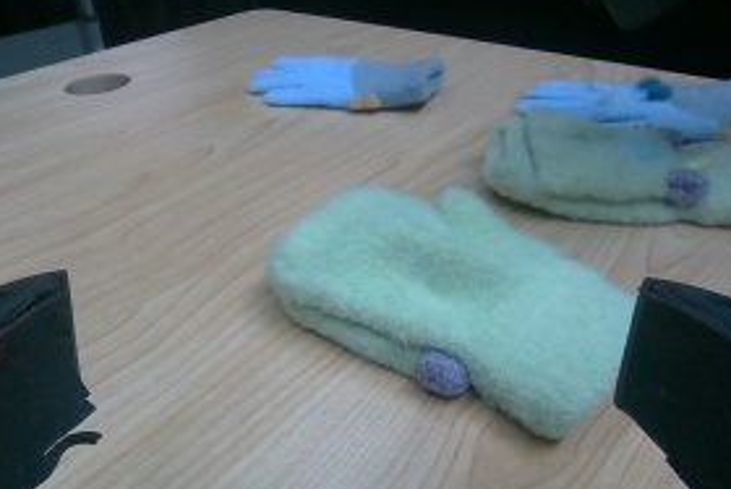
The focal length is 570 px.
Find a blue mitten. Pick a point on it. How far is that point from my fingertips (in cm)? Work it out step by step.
Where the fingertips would meet: at (343, 315), depth ≈ 11.4 cm
Blue mitten: at (353, 84), depth ≈ 36.3 cm
Ahead = object depth - fingertip depth = 36.3 - 11.4 = 24.9 cm
Right of the fingertips ≈ 2.8 cm
Down from the fingertips ≈ -13.1 cm
Total distance = √(ahead² + right² + down²) = √(24.9² + 2.8² + (-13.1)²) = 28.3 cm
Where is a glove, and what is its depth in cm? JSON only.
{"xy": [411, 278], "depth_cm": 18.2}
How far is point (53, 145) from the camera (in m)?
0.342
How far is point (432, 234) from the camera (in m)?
0.199
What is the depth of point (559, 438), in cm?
14.6
